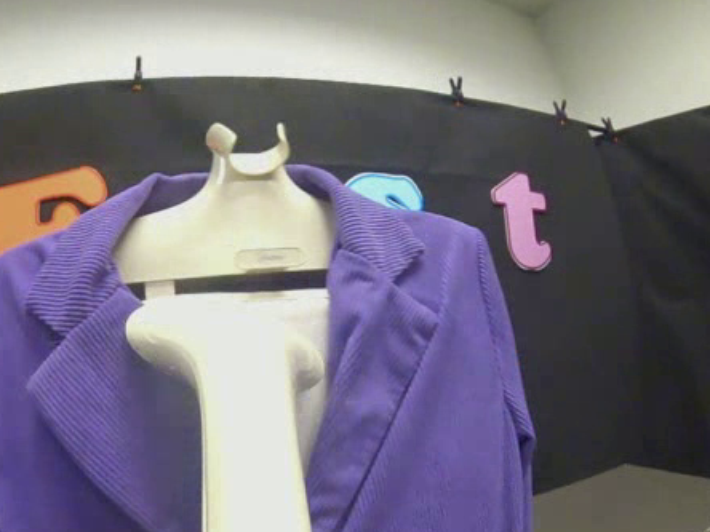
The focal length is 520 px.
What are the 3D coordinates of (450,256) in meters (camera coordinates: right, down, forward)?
(0.083, -0.012, 0.453)

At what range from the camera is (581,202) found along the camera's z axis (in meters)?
1.578

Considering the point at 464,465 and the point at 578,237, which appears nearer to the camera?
the point at 464,465

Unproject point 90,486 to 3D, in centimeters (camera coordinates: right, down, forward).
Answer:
(-15.7, 14.6, 25.6)

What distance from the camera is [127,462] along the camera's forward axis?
26.3 centimetres

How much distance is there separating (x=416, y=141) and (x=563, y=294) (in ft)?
2.051

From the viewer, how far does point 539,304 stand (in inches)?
54.06

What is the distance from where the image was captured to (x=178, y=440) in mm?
290

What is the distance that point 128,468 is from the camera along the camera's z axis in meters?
0.262

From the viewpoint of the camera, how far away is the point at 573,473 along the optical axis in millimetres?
1275

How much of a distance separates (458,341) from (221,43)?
4.344 ft

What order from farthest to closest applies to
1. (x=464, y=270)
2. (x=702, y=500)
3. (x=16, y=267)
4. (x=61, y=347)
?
(x=702, y=500) → (x=464, y=270) → (x=16, y=267) → (x=61, y=347)

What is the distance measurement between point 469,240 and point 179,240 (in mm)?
253

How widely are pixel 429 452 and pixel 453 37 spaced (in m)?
1.884

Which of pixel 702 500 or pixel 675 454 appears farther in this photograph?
pixel 675 454

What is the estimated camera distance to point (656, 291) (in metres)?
1.498

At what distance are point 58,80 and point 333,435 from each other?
1302mm

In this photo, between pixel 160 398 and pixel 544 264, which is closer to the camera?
pixel 160 398

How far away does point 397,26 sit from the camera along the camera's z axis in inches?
66.60

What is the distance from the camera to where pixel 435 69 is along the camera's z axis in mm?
1669

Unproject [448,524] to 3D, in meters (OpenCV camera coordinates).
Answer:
(0.079, 0.220, 0.350)

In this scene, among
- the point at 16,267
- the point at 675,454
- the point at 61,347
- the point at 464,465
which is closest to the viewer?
the point at 61,347

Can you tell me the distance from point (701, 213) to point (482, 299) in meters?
1.396
